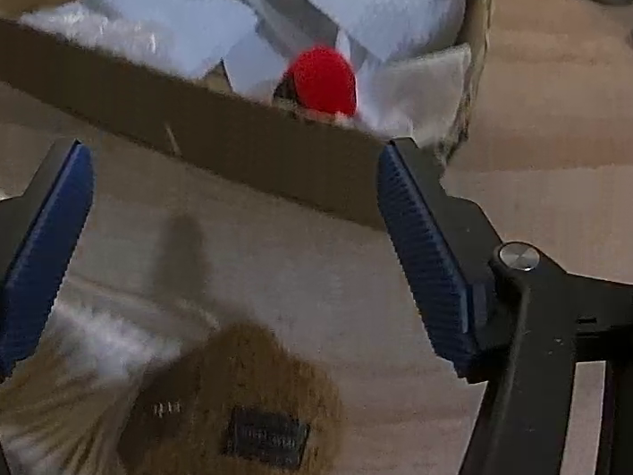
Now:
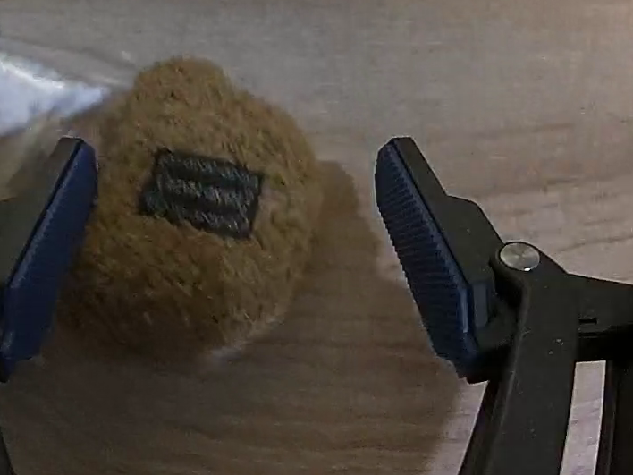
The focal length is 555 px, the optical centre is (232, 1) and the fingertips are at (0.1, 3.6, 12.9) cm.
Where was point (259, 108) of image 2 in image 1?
[306, 373]
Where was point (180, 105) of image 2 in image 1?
[248, 373]
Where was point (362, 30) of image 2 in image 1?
[378, 276]
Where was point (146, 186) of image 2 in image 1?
[225, 433]
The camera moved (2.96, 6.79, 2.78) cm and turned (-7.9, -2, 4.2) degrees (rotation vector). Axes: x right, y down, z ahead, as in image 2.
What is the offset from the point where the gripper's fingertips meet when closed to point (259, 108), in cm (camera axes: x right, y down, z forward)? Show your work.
In image 1: (306, 373)
Lens distortion: too large to triangulate
Depth ≈ 13.0 cm
Right of the camera = (x − centre x) × depth ÷ focal length = (259 − 232) × 13.0 ÷ 555 = 0.6 cm
Down from the camera = (y − centre y) × depth ÷ focal length = (108 − 1) × 13.0 ÷ 555 = 2.5 cm
From the fingertips = (right, down, depth) − fingertips = (0.6, 2.5, 13.0) − (0.1, 3.6, 12.9) = (0.5, -1.1, 0.1) cm
Would closing now pinch that exact spot? maybe
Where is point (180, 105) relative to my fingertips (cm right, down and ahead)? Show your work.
In image 1: (248, 373)
Lens distortion: too large to triangulate
Depth ≈ 12.9 cm
Right of the camera = (x − centre x) × depth ÷ focal length = (180 − 232) × 12.9 ÷ 555 = -1.2 cm
Down from the camera = (y − centre y) × depth ÷ focal length = (105 − 1) × 12.9 ÷ 555 = 2.4 cm
From the fingertips = (right, down, depth) − fingertips = (-1.2, 2.4, 12.9) − (0.1, 3.6, 12.9) = (-1.3, -1.2, 0.0) cm
Would closing now pinch that exact spot? maybe
